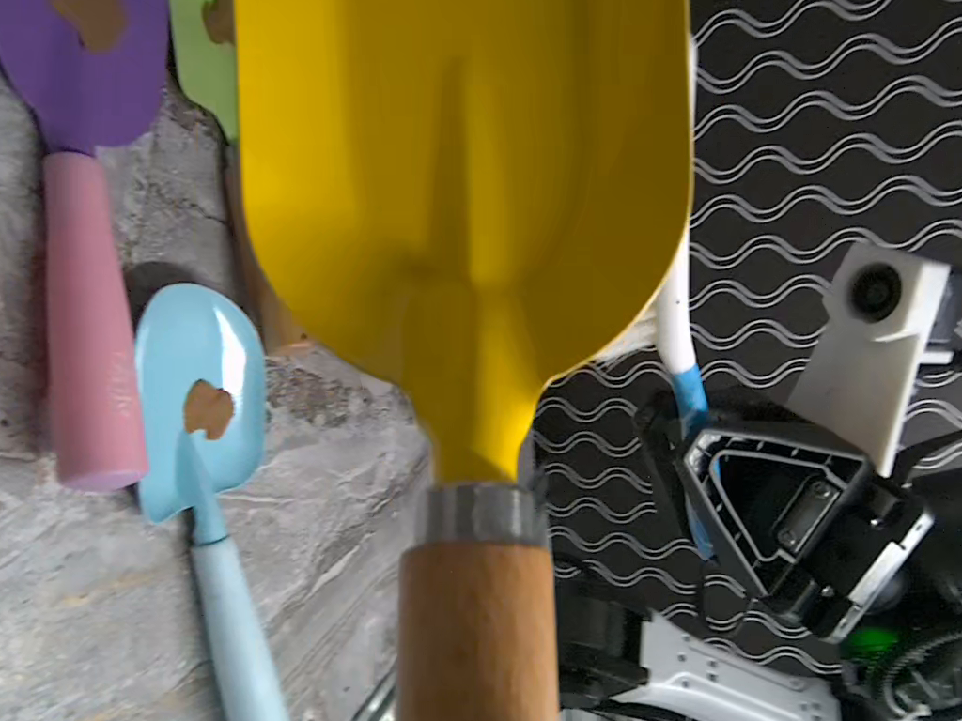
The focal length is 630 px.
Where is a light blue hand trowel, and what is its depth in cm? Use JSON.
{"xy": [198, 353], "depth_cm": 26.6}
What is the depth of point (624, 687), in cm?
46.6
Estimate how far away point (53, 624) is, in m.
0.217
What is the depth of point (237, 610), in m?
0.274
